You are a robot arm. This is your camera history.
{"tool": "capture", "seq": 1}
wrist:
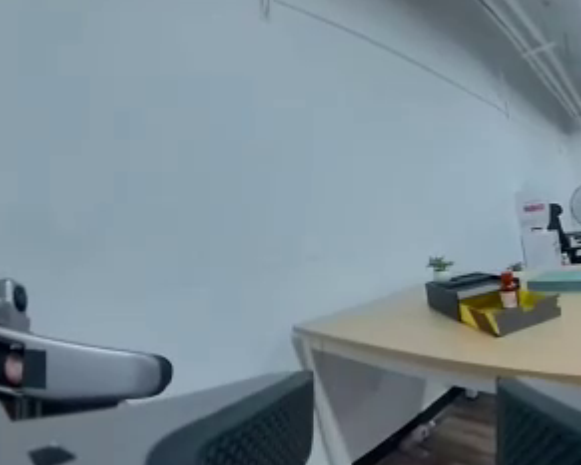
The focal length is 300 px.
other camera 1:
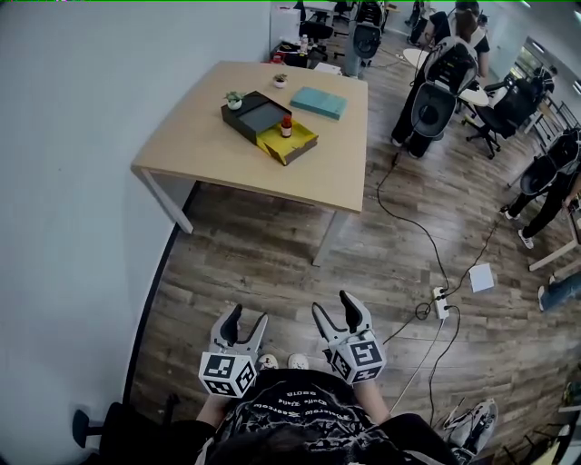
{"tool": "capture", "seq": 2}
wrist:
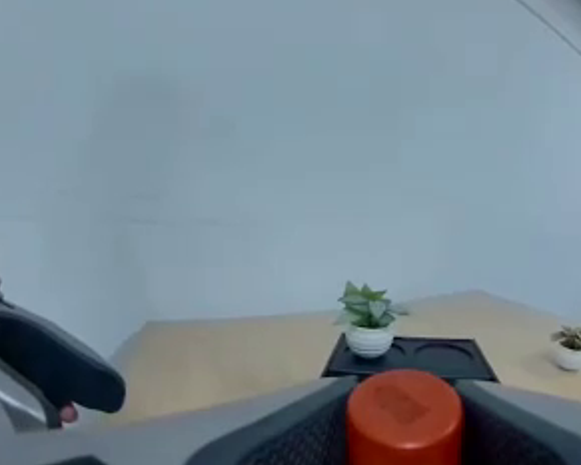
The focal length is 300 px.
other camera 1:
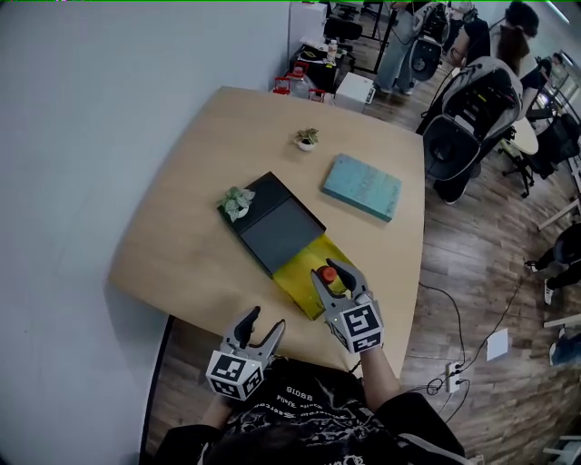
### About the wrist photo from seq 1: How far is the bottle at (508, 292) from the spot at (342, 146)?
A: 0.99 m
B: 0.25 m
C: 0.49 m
A: 0.99 m

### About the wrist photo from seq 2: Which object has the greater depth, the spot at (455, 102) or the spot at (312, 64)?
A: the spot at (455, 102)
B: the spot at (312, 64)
A: the spot at (455, 102)

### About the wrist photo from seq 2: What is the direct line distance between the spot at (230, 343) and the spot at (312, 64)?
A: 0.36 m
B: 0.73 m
B: 0.73 m

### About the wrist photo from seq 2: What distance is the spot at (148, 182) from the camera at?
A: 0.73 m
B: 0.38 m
A: 0.73 m

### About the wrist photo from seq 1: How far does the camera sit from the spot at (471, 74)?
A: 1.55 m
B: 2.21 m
B: 2.21 m

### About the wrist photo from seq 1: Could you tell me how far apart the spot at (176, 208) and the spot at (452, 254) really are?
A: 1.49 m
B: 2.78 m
A: 1.49 m

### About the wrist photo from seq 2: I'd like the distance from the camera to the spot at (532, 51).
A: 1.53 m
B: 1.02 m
B: 1.02 m

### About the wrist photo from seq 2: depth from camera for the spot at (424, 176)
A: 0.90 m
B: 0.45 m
A: 0.90 m

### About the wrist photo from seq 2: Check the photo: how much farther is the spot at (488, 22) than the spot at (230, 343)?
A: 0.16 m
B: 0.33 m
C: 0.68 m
B: 0.33 m

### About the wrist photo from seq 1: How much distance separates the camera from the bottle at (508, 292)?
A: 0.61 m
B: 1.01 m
A: 0.61 m

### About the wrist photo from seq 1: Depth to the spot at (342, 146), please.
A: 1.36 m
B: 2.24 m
A: 1.36 m

